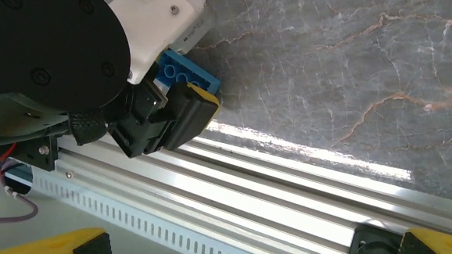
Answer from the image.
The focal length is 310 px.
The arm's lateral step to align the jaws with the blue lego is 73 mm to the left.
The distance between the lens and the blue lego is 286 mm.
